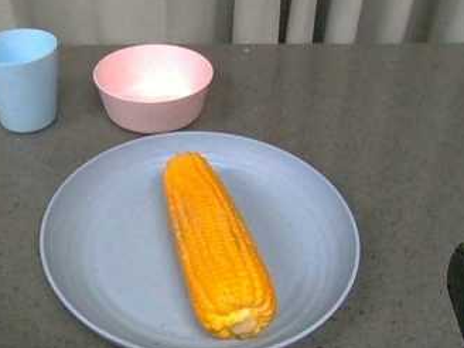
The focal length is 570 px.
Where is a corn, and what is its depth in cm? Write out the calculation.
Location: (228, 280)
Opposite edges: (178, 258), (249, 234)
Apparent size = sqrt((249 - 178)**2 + (258 - 234)**2) = 75 px
Actual size ~ 4.8 cm
Depth = focal length * actual size / apparent size = 570 * 4.8 / 75 = 36.5 cm
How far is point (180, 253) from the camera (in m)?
0.373
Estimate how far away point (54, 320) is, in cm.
36.2
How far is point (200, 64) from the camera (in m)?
0.572
